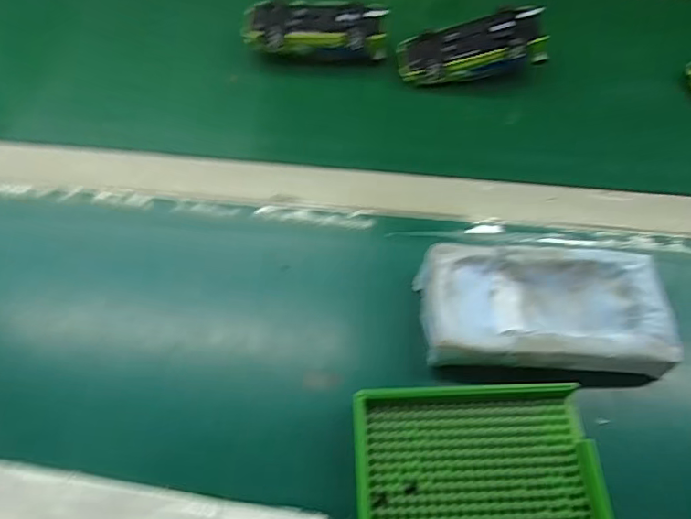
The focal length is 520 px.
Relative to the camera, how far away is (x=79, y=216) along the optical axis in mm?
407

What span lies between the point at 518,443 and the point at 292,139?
346 mm

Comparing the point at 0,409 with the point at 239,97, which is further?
the point at 239,97

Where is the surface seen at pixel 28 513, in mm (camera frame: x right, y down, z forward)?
(-181, 145, 304)

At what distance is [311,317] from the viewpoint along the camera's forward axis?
1.222 ft

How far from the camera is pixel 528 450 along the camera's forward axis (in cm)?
31.2

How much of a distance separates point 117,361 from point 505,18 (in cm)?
43.5

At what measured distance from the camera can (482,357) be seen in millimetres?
332

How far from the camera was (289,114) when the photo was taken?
52.2 centimetres

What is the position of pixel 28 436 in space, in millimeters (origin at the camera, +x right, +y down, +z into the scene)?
(-197, 110, 330)

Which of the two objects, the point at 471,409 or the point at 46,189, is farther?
the point at 46,189

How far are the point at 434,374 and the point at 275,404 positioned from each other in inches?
4.24

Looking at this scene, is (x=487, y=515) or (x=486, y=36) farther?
(x=486, y=36)

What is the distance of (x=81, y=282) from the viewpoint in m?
0.375

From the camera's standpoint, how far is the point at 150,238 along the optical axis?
0.397 metres

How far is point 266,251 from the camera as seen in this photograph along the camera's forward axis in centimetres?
39.4

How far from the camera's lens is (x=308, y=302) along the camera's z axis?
37.7 cm

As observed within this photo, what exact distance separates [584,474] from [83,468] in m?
0.299

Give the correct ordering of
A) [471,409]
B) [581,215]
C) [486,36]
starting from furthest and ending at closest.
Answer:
[486,36], [581,215], [471,409]

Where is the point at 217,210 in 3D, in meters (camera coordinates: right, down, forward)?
(-0.101, -0.038, 0.417)

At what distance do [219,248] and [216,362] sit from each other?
0.087m

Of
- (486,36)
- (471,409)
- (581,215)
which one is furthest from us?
(486,36)

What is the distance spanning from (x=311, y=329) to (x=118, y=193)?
0.197 meters
